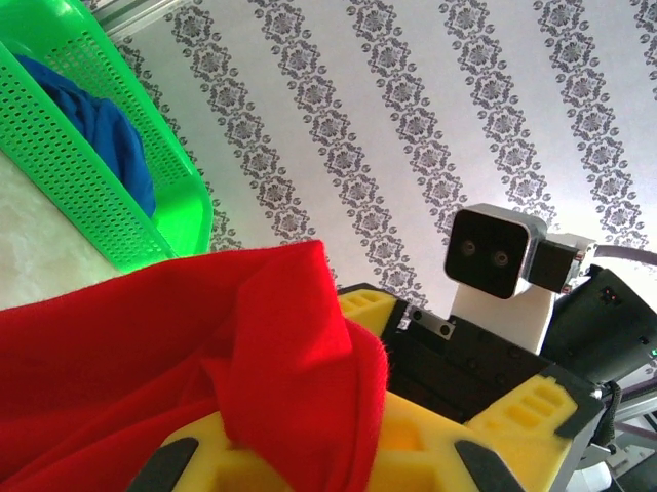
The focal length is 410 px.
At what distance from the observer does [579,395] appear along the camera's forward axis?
0.517ft

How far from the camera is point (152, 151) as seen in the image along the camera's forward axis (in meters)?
0.650

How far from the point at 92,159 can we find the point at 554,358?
0.446 metres

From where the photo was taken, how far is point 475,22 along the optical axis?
25.00 inches

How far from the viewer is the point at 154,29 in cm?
65.1

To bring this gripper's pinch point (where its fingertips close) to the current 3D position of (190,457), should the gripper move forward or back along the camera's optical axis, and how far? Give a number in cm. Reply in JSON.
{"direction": "back", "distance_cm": 3.4}

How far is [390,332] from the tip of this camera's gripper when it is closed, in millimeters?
144

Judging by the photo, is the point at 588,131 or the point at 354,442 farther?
the point at 588,131

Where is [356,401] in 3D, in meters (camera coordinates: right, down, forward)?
(0.006, 0.027, 0.072)

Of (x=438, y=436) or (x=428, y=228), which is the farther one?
(x=428, y=228)

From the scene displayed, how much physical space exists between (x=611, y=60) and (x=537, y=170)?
0.198m

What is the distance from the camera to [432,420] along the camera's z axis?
0.070 metres

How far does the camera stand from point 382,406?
0.235 feet

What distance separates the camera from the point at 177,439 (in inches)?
2.52

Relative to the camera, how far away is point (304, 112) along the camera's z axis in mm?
680

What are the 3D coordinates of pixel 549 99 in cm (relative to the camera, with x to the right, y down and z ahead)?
(37.7, -24.8, 66.1)

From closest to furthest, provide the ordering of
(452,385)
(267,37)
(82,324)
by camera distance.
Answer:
(82,324) → (452,385) → (267,37)

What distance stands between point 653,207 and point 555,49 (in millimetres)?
329

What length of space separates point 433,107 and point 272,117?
10.66 inches

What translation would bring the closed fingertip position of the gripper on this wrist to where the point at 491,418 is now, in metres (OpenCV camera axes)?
(0.059, 0.025, 0.047)

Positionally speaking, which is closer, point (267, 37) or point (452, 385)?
point (452, 385)

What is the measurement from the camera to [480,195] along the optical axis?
708mm

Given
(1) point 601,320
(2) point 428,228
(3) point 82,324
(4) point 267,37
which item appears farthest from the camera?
(2) point 428,228

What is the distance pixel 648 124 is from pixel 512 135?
22.3 cm

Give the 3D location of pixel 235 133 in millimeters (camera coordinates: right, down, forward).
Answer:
(-148, -199, 693)

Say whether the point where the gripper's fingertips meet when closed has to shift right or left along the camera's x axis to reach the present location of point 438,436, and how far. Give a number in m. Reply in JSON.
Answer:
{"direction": "right", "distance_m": 0.018}

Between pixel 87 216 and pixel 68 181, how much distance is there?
0.156ft
